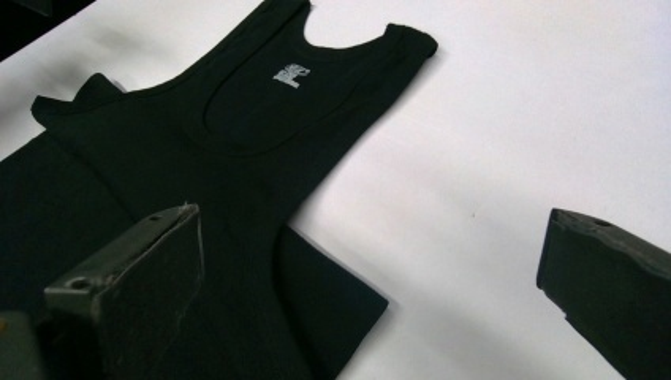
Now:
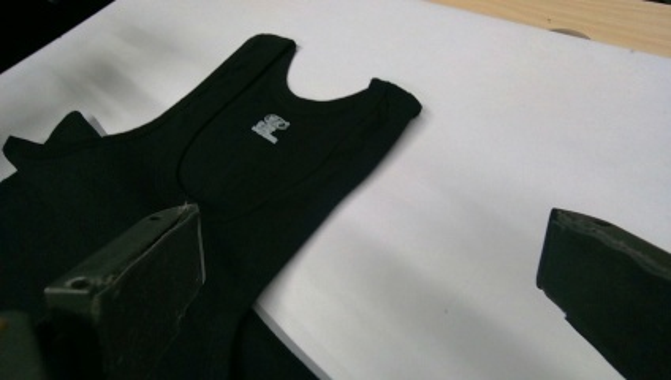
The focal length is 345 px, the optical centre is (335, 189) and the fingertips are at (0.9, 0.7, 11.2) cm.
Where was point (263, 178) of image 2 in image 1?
[288, 117]
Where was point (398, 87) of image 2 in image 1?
[413, 29]
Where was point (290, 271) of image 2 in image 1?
[321, 192]
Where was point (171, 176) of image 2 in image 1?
[198, 121]
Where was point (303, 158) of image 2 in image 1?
[325, 98]
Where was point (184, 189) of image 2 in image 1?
[211, 131]
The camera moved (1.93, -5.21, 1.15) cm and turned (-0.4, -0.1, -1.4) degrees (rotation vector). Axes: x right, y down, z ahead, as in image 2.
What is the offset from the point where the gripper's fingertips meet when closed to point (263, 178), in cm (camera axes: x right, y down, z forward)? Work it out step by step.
Same point in image 1: (288, 117)
Lens distortion: small
Without the rotation = (288, 117) rotated by (0.4, 0.1, 1.4) degrees = (290, 113)
Disparity in y = 113 - 178 = -65 px
Pixels from centre = 113 - 189 = -76 px
Depth = (focal length * move down - pixels from centre * move ahead) / disparity = (345 * (-5.21) - (-76) * 1.15) / (-65) = (-1797.45 - (-87.4)) / (-65) = -1710.05 / (-65) = 26.3 cm
Right of the camera = (x - centre x) * depth / focal length = (263 - 335) * 26.3 / 345 = -5.5 cm
Down from the camera = (y - centre y) * depth / focal length = (178 - 189) * 26.3 / 345 = -0.8 cm
Offset = (right, down, depth) - fingertips = (-5.5, -0.8, 26.3) - (0.9, 0.7, 11.2) = (-6.4, -1.5, 15.1) cm
Between the fingers? no
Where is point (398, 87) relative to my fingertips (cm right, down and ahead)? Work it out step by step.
Same point in image 1: (413, 29)
Lens distortion: small
Without the rotation = (413, 29) rotated by (0.4, 0.1, 1.4) degrees = (418, 28)
Disparity in y = 28 - 87 = -59 px
Pixels from centre = 28 - 189 = -161 px
Depth = (focal length * move down - pixels from centre * move ahead) / disparity = (345 * (-5.21) - (-161) * 1.15) / (-59) = (-1797.45 - (-185.15)) / (-59) = -1612.3 / (-59) = 27.3 cm
Right of the camera = (x - centre x) * depth / focal length = (398 - 335) * 27.3 / 345 = 5.0 cm
Down from the camera = (y - centre y) * depth / focal length = (87 - 189) * 27.3 / 345 = -8.1 cm
Offset = (right, down, depth) - fingertips = (5.0, -8.1, 27.3) - (0.9, 0.7, 11.2) = (4.1, -8.8, 16.1) cm
Between the fingers? no
